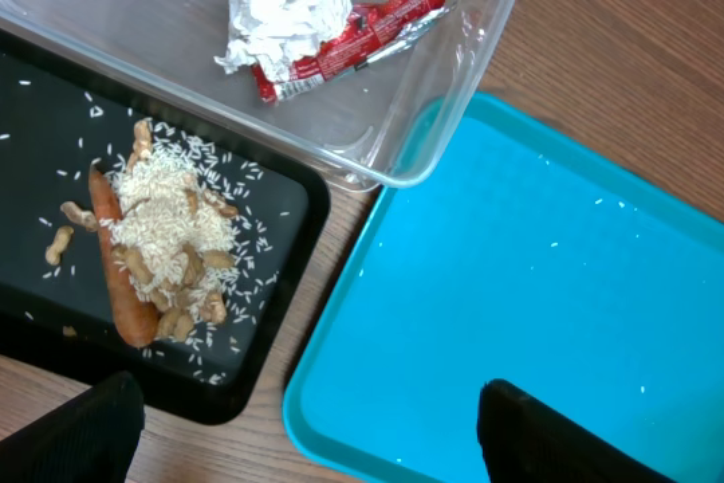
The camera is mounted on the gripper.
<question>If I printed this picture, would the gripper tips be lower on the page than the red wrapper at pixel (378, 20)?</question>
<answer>yes</answer>
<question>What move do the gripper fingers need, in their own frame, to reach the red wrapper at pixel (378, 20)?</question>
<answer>right by 4.4 cm, up by 7.8 cm, forward by 24.9 cm</answer>
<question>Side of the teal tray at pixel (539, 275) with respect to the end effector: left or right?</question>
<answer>right</answer>
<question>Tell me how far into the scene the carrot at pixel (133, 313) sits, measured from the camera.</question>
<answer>29.1 cm</answer>
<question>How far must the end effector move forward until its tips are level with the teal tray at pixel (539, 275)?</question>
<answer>23.2 cm</answer>
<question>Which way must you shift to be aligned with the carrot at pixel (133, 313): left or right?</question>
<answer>left</answer>
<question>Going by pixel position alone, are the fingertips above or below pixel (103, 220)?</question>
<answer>below</answer>
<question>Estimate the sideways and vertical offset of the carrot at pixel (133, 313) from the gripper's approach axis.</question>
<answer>left by 12.0 cm, down by 9.8 cm</answer>
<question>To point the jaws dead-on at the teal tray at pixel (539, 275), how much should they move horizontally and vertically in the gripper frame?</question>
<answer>right by 18.3 cm, down by 10.5 cm</answer>
